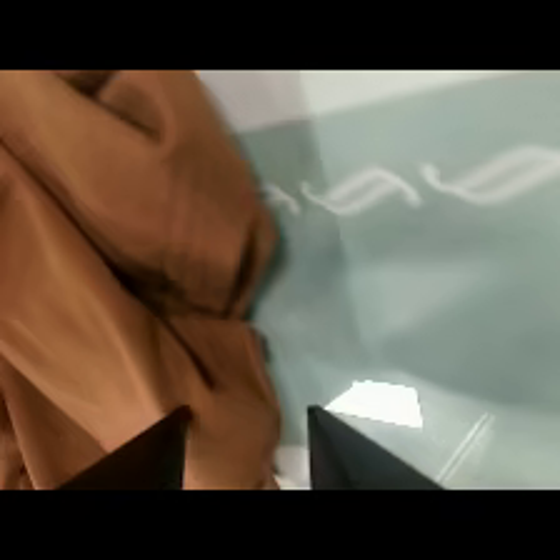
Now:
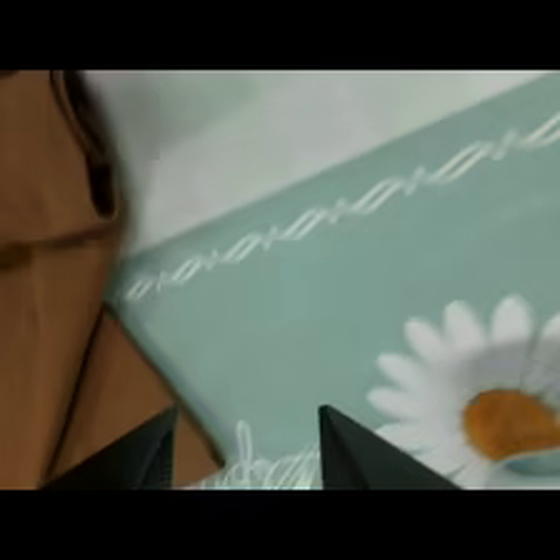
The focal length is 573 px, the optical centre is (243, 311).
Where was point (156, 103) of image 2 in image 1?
out of view
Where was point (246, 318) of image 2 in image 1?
out of view
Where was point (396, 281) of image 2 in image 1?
out of view
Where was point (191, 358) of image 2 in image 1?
out of view
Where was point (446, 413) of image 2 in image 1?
out of view
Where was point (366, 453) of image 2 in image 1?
on the gripper
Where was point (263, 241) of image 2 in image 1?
out of view
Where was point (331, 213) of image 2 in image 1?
out of view
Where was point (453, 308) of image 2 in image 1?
out of view
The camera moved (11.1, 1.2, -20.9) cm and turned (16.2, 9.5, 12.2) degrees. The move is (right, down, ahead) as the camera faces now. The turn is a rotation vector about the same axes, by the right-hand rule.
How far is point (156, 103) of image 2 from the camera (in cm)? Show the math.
Match in image 1: out of view, so can't triangulate
Depth by eye ≈ 27.9 cm
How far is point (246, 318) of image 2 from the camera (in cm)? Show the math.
Match in image 1: out of view, so can't triangulate
Depth by eye ≈ 30.2 cm
